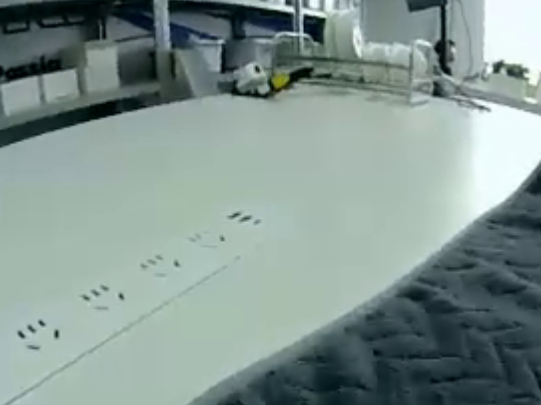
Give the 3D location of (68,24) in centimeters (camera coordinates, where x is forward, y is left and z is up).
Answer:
(237.7, 123.2, 122.9)

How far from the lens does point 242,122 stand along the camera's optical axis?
2.280 feet

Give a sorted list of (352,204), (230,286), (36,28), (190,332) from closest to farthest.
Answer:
(190,332), (230,286), (352,204), (36,28)

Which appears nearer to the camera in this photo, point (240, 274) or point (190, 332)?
point (190, 332)

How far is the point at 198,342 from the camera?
0.18m

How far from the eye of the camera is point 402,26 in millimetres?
5851

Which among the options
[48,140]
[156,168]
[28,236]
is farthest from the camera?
[48,140]

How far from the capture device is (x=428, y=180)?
420 mm

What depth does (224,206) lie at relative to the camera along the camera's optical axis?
1.101 feet

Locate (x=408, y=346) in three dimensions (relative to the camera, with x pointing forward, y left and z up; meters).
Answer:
(0.142, -0.051, -0.049)

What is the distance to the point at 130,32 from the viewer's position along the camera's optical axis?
2.75 metres

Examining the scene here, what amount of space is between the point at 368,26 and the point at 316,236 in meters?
6.49

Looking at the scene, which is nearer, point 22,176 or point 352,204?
point 352,204

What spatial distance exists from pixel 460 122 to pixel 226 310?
83.7 centimetres

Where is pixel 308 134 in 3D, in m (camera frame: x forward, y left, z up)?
(0.607, -0.055, 0.099)

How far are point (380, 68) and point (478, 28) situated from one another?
598.7 cm

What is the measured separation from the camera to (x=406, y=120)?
787mm

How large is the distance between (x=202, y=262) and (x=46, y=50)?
264.4 cm

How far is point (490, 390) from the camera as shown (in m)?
0.12

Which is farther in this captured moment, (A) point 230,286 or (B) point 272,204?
(B) point 272,204

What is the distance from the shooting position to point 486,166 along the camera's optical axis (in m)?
0.51

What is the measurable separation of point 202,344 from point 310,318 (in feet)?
0.18

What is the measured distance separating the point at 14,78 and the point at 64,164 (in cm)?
220.9
